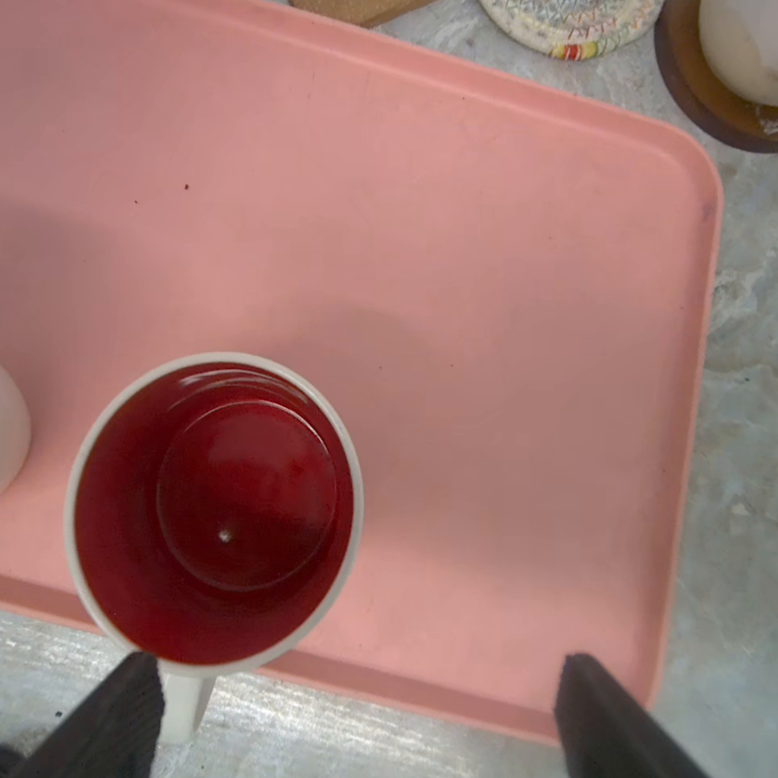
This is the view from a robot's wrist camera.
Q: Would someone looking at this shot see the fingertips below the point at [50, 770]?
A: No.
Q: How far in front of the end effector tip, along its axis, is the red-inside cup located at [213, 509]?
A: That'd be 4.7 in.
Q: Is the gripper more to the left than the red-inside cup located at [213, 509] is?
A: no
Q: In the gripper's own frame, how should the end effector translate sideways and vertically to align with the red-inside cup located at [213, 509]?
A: Shift 2.3 in to the left and 2.5 in down.
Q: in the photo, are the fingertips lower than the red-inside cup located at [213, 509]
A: Yes.
